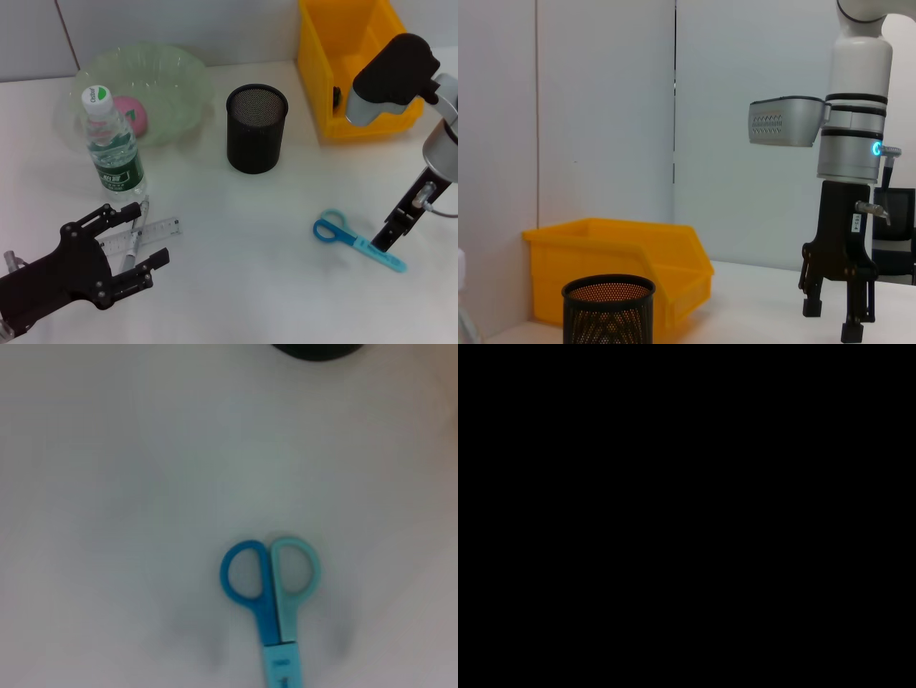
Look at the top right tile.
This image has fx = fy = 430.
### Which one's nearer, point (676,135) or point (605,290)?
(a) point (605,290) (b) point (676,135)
a

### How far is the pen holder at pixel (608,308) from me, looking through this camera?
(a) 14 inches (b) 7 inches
a

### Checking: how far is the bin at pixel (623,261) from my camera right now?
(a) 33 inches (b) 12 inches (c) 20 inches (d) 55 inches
c

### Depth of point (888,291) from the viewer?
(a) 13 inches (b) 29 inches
b

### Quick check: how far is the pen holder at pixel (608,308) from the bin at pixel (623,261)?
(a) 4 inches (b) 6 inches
b

